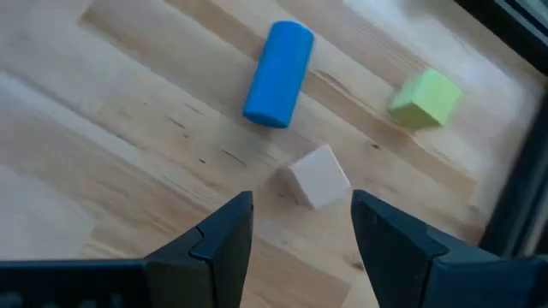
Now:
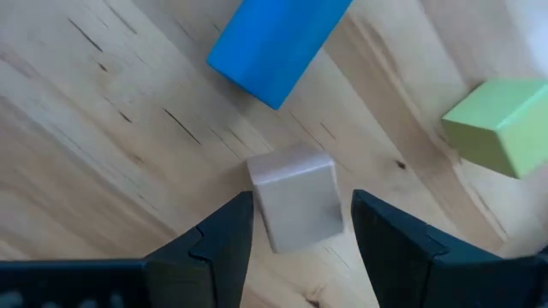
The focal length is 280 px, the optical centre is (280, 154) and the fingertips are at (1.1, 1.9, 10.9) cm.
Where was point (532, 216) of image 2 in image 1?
[482, 155]
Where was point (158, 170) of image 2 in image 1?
[227, 189]
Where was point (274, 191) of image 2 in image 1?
[301, 169]
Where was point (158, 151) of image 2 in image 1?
[224, 177]
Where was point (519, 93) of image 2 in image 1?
[419, 79]
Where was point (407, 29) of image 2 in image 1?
[345, 68]
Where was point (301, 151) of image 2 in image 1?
[310, 148]
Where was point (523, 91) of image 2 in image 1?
[420, 77]
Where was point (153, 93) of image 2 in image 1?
[215, 143]
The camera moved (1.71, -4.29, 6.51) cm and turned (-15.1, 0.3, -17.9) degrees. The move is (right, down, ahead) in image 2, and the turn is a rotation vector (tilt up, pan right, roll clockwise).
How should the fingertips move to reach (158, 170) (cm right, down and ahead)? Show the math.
Same point in image 1: (227, 189)
Lens distortion: small
Without the rotation = (227, 189) rotated by (15.1, -0.3, 17.9) degrees = (228, 97)
Shift in y = 97 - 170 = -73 px
Pixels from centre = 97 - 154 = -57 px
Depth = (focal length * move down - pixels from centre * move ahead) / shift = (280 * (-4.29) - (-57) * 6.51) / (-73) = (-1201.2 - (-371.07)) / (-73) = -830.13 / (-73) = 11.4 cm
Right of the camera = (x - centre x) * depth / focal length = (158 - 280) * 11.4 / 280 = -5.0 cm
Down from the camera = (y - centre y) * depth / focal length = (170 - 154) * 11.4 / 280 = 0.7 cm
From the fingertips = (right, down, depth) - fingertips = (-5.0, 0.7, 11.4) - (1.1, 1.9, 10.9) = (-6.1, -1.2, 0.5) cm
Would the fingertips close on that exact spot? no
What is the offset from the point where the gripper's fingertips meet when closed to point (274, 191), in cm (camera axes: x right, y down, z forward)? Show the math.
Same point in image 1: (301, 169)
Lens distortion: small
Without the rotation = (301, 169) rotated by (15.1, -0.3, 17.9) degrees = (306, 101)
Shift in y = 101 - 191 = -90 px
Pixels from centre = 101 - 154 = -53 px
Depth = (focal length * move down - pixels from centre * move ahead) / shift = (280 * (-4.29) - (-53) * 6.51) / (-90) = (-1201.2 - (-345.03)) / (-90) = -856.17 / (-90) = 9.5 cm
Right of the camera = (x - centre x) * depth / focal length = (274 - 280) * 9.5 / 280 = -0.2 cm
Down from the camera = (y - centre y) * depth / focal length = (191 - 154) * 9.5 / 280 = 1.3 cm
From the fingertips = (right, down, depth) - fingertips = (-0.2, 1.3, 9.5) - (1.1, 1.9, 10.9) = (-1.3, -0.6, -1.4) cm
Would the fingertips close on that exact spot? maybe
